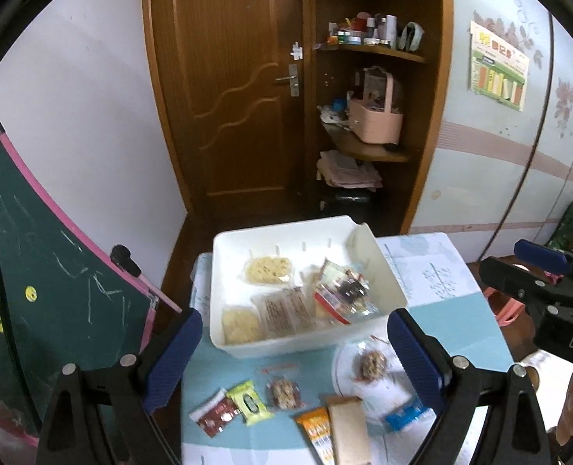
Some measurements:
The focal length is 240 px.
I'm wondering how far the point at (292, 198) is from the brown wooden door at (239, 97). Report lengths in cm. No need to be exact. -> Approximately 77 centimeters.
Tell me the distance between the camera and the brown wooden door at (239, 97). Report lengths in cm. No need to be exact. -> Approximately 117 centimeters.
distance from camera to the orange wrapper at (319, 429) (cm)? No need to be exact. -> Approximately 26 centimeters.
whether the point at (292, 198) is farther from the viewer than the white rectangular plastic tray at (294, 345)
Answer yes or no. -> Yes.
